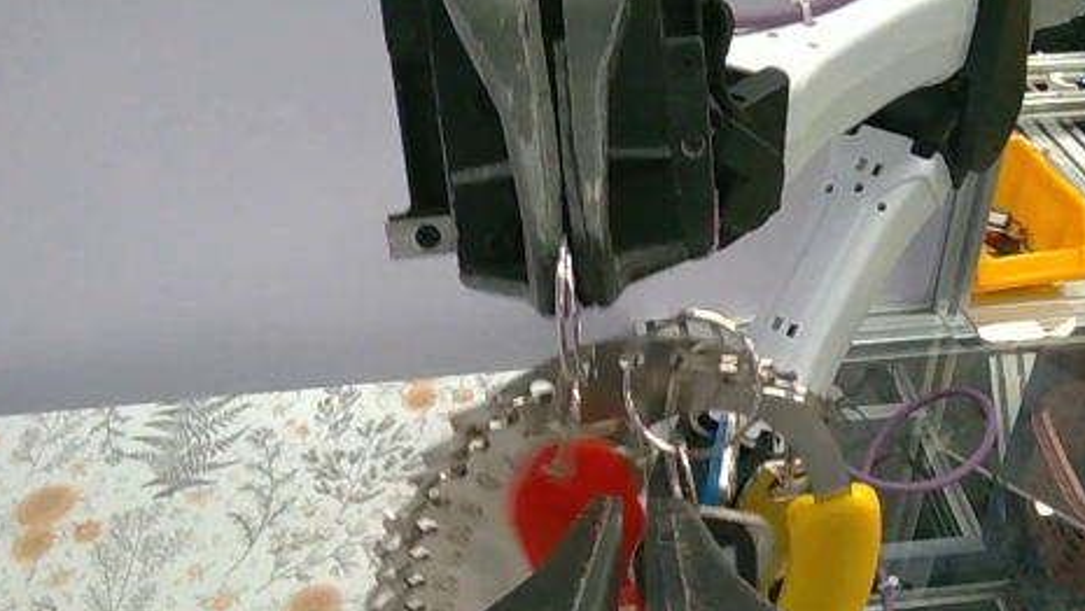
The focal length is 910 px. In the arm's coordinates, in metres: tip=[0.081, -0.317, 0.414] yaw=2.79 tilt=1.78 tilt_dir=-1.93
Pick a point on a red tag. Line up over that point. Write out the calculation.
Red tag: at (547, 497)
Where the gripper would land: (626, 517)
Error right in the image ≈ -0.013 m
Error up in the image ≈ -0.004 m
Image right, in the arm's axes = (cos(yaw), sin(yaw)) = (cos(2.79), sin(2.79)) = (-0.939, 0.344)
Image up, in the arm's axes = (-sin(yaw), cos(yaw)) = (-0.344, -0.939)
Move = error right × image right + error up × image up = -0.013 × (-0.939, 0.344) + (-0.004) × (-0.344, -0.939) = (0.014, -0.001) m
Goal = tip + move = (0.081, -0.317) + (0.014, -0.001) = (0.095, -0.318) m
Distance to move = √(0.014² + (-0.001)²) = 0.014 m
Already lined up (within 0.02 m)? 0.014 < 0.02, so yes
